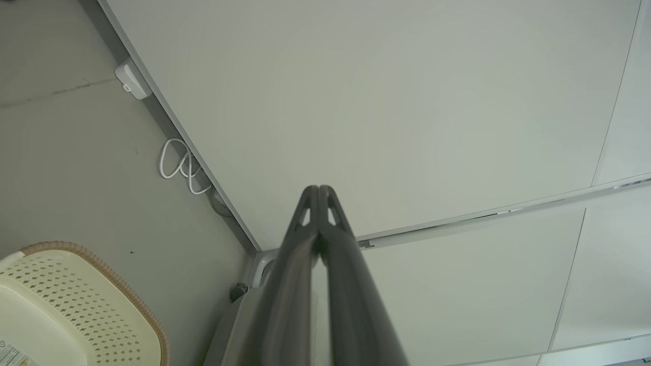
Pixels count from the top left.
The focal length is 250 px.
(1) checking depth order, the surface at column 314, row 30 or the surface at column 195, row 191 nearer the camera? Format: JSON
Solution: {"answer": "surface at column 314, row 30"}
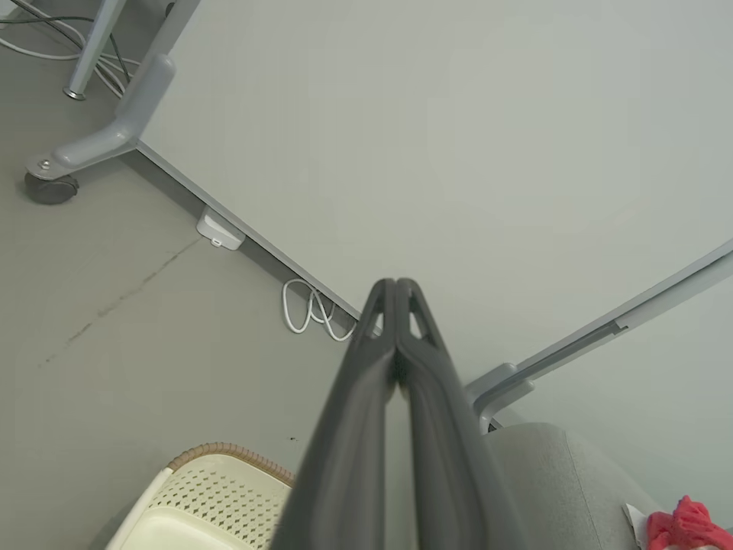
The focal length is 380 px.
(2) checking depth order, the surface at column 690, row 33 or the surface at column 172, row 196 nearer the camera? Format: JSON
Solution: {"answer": "surface at column 690, row 33"}
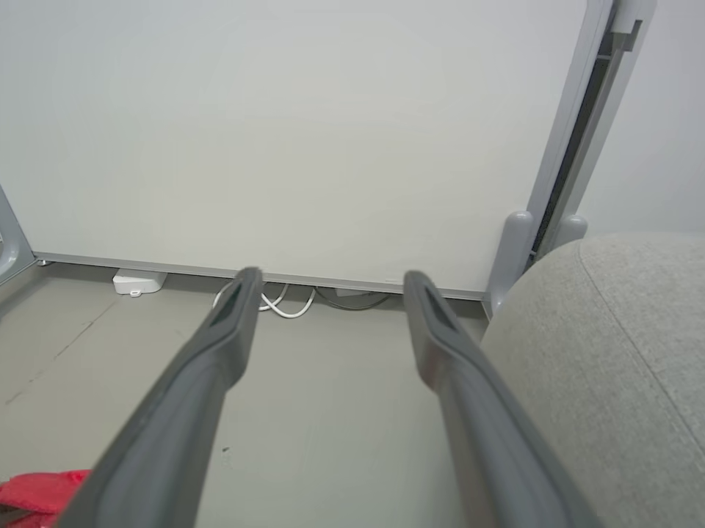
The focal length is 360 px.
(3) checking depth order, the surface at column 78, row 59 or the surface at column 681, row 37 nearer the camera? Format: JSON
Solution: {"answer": "surface at column 681, row 37"}
